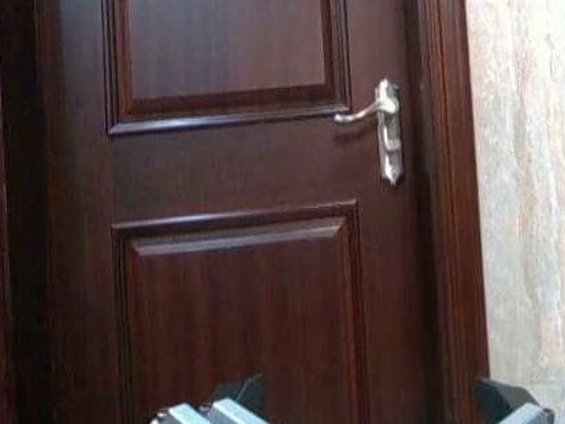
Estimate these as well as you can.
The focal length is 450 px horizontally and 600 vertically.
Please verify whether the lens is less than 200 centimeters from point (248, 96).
Yes.
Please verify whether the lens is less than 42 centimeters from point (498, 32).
No.
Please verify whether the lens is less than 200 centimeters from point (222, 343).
Yes.
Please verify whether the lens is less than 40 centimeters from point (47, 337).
No.
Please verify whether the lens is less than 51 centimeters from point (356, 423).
No.
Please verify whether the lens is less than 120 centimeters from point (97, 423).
Yes.
